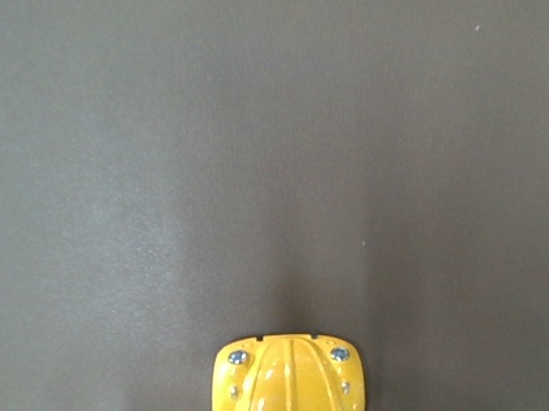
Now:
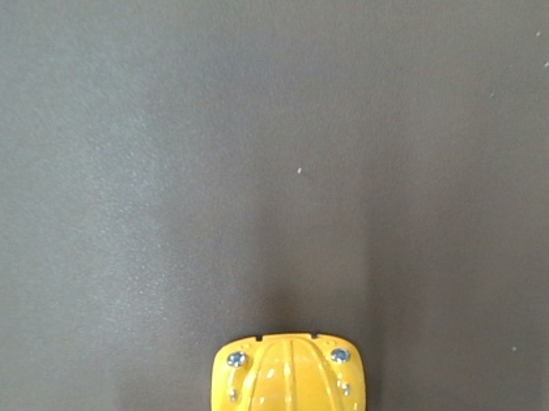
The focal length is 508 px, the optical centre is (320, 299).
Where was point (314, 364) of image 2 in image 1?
moved
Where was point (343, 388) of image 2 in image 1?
moved
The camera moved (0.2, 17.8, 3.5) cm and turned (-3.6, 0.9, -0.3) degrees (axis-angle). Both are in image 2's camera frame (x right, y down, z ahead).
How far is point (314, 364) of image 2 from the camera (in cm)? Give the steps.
In image 1: it moved, so can't triangulate
Depth ≈ 14.7 cm
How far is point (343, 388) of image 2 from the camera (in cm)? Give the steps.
In image 1: it moved, so can't triangulate
Depth ≈ 15.1 cm
